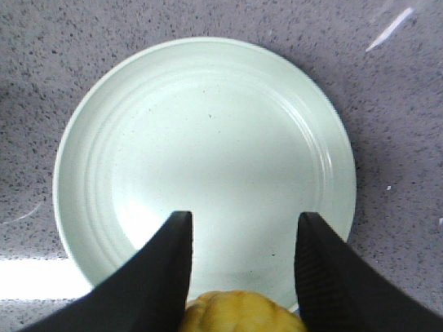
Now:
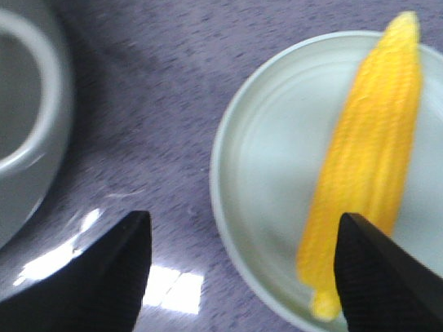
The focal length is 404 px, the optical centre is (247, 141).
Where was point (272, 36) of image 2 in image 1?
[111, 45]
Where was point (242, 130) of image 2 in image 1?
[87, 148]
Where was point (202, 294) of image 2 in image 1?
hidden
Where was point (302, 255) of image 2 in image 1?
hidden
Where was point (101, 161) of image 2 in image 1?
out of view
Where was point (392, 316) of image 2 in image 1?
on the gripper
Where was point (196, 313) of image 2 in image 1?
hidden
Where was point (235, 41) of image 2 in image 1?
[73, 55]
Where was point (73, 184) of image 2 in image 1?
out of view
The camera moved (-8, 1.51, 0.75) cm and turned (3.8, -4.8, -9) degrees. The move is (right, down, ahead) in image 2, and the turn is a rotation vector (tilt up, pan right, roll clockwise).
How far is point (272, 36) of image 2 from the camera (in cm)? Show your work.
Match in image 1: (111, 45)
Lens distortion: small
With the camera's turn undone = (111, 45) rotated by (-3.8, 4.8, 9) degrees = (163, 58)
Disparity in x = 163 - 272 = -109 px
Pixels from centre = 163 - 247 = -84 px
Depth = (focal length * move right - pixels from centre * move ahead) / disparity = (404 * (-8) - (-84) * 0.75) / (-109) = (-3232 - (-63)) / (-109) = -3169 / (-109) = 29.1 cm
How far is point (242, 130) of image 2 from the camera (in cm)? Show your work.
Match in image 1: (87, 148)
Lens distortion: small
With the camera's turn undone = (87, 148) rotated by (-3.8, 4.8, 9) degrees = (123, 152)
Disparity in x = 123 - 242 = -119 px
Pixels from centre = 123 - 247 = -124 px
Depth = (focal length * move right - pixels from centre * move ahead) / disparity = (404 * (-8) - (-124) * 0.75) / (-119) = (-3232 - (-93)) / (-119) = -3139 / (-119) = 26.4 cm
